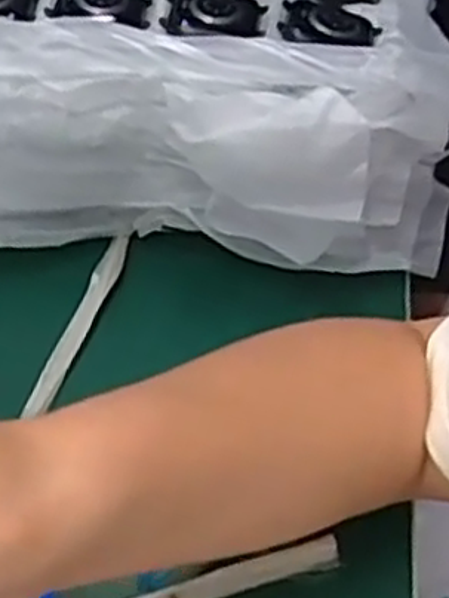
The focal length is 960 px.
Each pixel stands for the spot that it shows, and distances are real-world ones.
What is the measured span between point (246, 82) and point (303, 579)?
8.22 inches

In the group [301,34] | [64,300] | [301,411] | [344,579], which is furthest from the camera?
[64,300]

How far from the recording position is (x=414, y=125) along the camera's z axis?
1.439 feet

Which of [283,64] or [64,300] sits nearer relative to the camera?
[283,64]

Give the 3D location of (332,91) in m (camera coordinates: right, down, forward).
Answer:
(0.047, -0.090, 0.419)

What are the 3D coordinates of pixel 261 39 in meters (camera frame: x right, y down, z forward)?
(0.016, -0.115, 0.425)

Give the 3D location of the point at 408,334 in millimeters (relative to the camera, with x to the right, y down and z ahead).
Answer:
(69, 13, 369)

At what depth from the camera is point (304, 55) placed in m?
0.42

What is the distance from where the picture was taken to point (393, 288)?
19.86 inches

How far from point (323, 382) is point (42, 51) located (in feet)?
0.66

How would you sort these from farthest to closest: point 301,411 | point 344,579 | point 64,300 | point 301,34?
1. point 64,300
2. point 301,34
3. point 344,579
4. point 301,411

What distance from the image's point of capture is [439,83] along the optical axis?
0.44 m

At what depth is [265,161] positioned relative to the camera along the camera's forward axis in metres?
0.43

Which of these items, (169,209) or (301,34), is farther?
(169,209)

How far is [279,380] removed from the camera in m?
0.32

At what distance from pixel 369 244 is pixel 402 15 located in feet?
0.37

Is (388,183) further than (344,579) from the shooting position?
Yes

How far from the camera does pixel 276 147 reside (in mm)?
424

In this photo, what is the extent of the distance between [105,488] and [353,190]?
246 mm

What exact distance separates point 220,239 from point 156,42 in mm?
108

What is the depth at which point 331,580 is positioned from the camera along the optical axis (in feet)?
1.26

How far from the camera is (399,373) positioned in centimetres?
34.6

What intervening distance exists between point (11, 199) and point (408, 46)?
0.20 meters
